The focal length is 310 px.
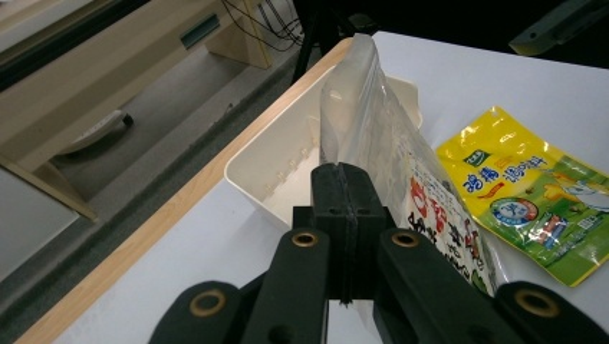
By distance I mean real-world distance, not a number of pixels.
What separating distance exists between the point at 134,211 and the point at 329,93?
1.41m

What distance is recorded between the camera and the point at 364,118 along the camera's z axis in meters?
0.15

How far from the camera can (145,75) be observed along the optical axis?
129.1 cm

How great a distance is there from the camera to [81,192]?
147.9 cm

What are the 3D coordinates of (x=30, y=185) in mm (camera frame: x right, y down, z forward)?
(-1001, 49, 1129)

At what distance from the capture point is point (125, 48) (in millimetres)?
1193

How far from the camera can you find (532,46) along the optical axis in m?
0.18

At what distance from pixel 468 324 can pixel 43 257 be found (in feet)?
5.33

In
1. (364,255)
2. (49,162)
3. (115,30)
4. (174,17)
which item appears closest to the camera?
(364,255)

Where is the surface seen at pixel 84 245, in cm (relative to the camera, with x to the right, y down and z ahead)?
(-91.1, 30.4, 127.5)

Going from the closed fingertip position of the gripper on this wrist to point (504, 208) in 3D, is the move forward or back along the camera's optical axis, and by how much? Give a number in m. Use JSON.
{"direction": "forward", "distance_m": 0.214}

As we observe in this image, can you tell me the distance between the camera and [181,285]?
385 mm

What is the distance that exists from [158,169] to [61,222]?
1.389 feet

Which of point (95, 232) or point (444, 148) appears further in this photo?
point (95, 232)

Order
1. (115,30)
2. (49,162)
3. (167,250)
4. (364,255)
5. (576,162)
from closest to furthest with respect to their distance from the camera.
(364,255), (576,162), (167,250), (115,30), (49,162)

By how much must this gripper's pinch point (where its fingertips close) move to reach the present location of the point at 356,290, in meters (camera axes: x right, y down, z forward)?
(0.004, 0.024, -0.032)

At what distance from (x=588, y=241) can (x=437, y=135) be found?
0.20 metres

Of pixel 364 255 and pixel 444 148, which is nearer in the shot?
pixel 364 255

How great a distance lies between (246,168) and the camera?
38.4 centimetres

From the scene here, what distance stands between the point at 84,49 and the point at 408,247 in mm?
1386

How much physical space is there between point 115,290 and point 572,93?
2.170ft

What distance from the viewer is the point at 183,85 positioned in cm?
184.6

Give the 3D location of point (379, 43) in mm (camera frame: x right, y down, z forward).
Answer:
(144, -247, 597)

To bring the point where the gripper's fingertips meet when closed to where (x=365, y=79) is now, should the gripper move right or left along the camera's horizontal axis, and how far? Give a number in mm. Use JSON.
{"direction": "right", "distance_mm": 22}

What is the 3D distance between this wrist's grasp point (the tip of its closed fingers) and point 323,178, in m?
0.01

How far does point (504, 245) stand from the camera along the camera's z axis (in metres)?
0.32

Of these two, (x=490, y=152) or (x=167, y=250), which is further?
(x=167, y=250)
